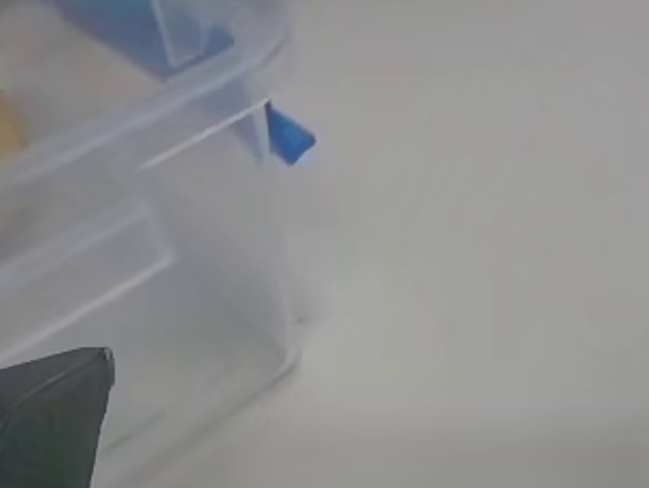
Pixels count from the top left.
Can you tell how far point (347, 354) is from the camera (mm)? Use a full sentence. Looking through the camera, point (347, 354) is about 152 mm away.
Can you tell how far point (130, 480) is from the camera (mm)? Use a full sentence. Looking through the camera, point (130, 480) is about 137 mm away.
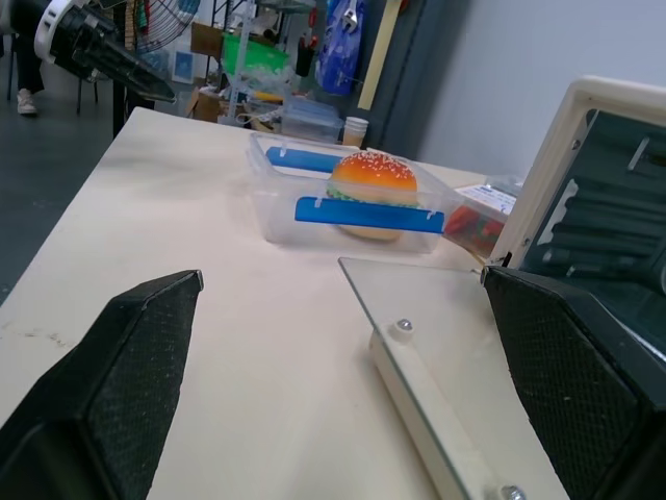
Can you tell how far point (651, 252) is from the camera (mm)? Use a full sentence. Looking through the camera, point (651, 252) is about 376 mm away.
Can you tell how far point (365, 156) is from the camera (mm)? Use a full sentence. Looking through the camera, point (365, 156) is about 414 mm away.
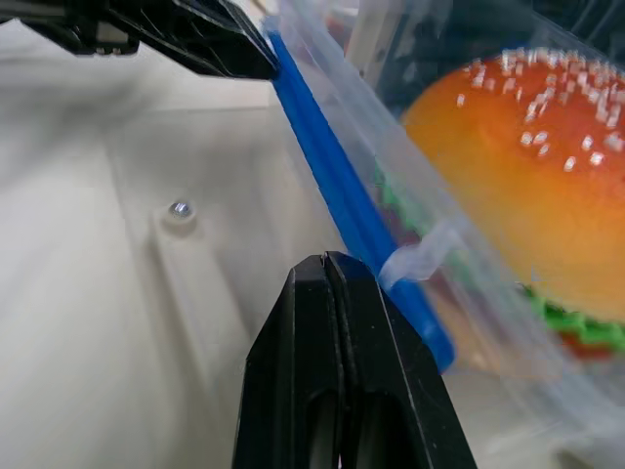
Can you tell how far point (148, 419) is from the camera (mm)? Use a full sentence. Looking through the camera, point (148, 419) is about 130 mm away.
Can you tell how far point (253, 72) is from the camera (mm)? Use a full sentence. Looking through the camera, point (253, 72) is about 144 mm away.
